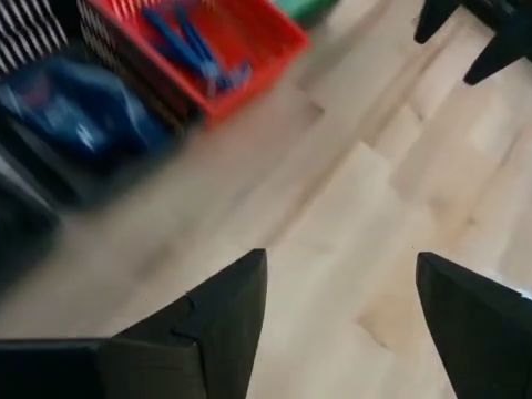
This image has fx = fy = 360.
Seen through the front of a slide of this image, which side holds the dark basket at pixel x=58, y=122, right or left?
Left
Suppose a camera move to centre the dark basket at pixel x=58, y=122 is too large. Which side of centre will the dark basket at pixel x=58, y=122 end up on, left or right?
Right
